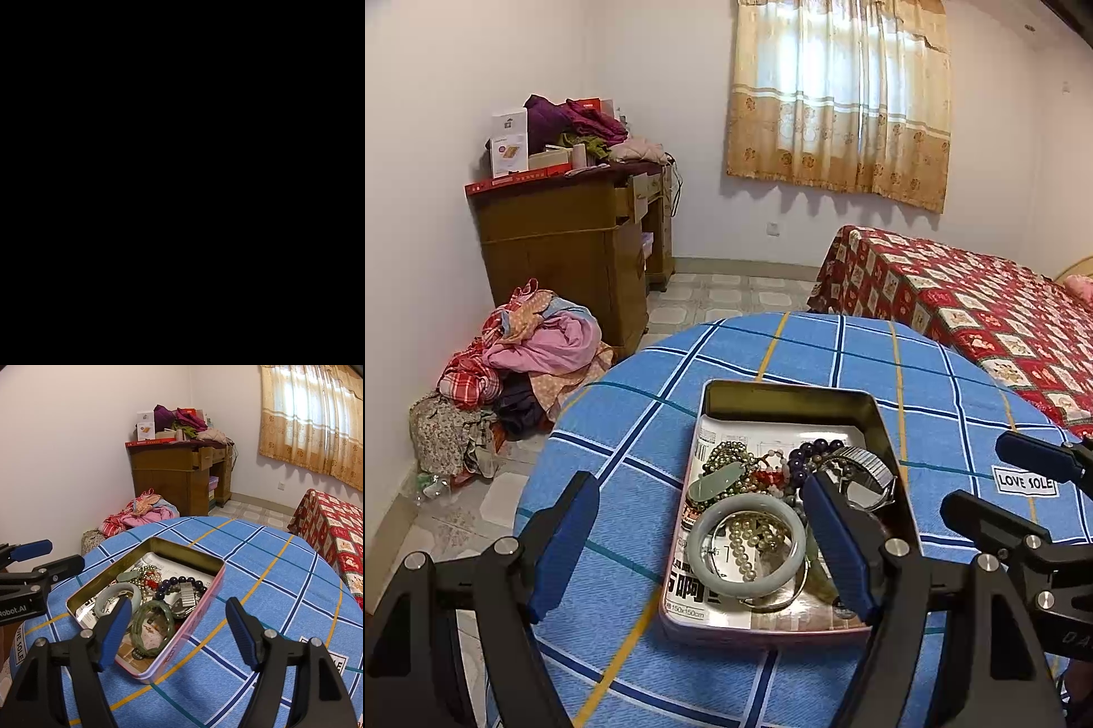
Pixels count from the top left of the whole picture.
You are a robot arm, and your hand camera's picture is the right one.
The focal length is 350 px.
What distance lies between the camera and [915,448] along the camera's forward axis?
0.943 feet

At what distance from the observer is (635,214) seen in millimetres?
1037

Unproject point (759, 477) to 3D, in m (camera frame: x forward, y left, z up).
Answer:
(0.235, -0.023, -0.080)

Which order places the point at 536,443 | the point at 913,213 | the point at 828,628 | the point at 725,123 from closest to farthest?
the point at 828,628 → the point at 536,443 → the point at 725,123 → the point at 913,213

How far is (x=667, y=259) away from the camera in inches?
80.57

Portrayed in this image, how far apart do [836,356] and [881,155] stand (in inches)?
79.01

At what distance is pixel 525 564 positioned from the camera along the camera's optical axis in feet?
0.195

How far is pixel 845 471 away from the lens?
22.9cm

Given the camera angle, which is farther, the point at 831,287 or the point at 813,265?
the point at 813,265

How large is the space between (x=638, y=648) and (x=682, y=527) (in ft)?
0.286

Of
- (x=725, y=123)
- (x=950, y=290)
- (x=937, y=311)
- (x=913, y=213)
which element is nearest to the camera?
(x=937, y=311)

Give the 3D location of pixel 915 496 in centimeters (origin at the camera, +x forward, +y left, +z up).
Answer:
(24.4, -15.9, -10.7)

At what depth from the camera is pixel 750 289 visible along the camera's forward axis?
211.5 cm

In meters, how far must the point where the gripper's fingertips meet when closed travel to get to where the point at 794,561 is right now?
0.095

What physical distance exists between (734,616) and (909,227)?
251.9 centimetres

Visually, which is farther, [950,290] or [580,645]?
[950,290]

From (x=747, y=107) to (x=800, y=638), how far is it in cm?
223.7

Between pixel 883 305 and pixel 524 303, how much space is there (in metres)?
1.113

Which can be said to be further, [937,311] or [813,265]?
[813,265]

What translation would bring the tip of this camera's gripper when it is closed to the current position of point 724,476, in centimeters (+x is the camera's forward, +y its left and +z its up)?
(10.1, -0.9, -3.4)

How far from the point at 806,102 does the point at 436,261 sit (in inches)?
80.35

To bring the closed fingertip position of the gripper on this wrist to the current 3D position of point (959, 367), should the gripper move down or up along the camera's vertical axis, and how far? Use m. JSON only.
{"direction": "up", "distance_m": 0.044}

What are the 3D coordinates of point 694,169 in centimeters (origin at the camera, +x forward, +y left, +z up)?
(191.4, 18.8, 122.3)

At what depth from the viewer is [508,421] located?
94.8 cm

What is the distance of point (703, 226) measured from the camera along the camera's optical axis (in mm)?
2143

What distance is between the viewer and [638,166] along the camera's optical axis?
1.133 m

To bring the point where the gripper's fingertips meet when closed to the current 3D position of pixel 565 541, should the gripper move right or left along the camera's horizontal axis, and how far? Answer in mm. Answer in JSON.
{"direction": "left", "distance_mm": 33}
